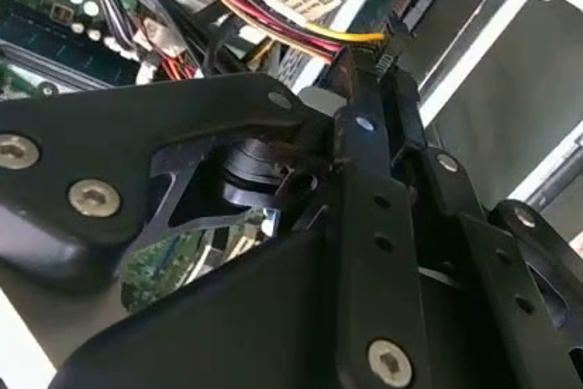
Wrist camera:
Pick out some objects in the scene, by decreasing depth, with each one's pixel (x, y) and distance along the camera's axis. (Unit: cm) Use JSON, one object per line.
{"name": "green circuit board", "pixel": [155, 272], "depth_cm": 41.7}
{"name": "black cable", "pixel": [230, 24], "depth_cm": 26.9}

